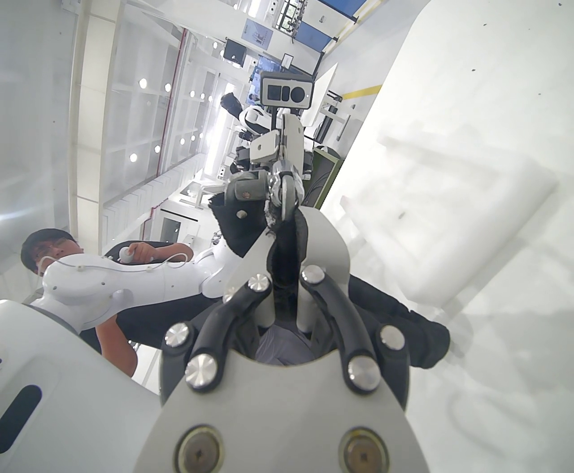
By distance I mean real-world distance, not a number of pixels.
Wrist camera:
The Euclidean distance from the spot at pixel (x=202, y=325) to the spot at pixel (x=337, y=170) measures 62.7 centimeters.
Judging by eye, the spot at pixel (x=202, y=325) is 7.1 centimeters from the camera.
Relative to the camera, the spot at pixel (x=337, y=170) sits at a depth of 63.6 centimeters.
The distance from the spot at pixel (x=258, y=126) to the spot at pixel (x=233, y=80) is 509.1 centimeters.
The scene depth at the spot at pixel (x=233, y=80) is 589.8 centimeters.
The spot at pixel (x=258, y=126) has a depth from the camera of 208.9 centimeters.
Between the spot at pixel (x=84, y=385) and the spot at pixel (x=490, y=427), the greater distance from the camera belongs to the spot at pixel (x=84, y=385).
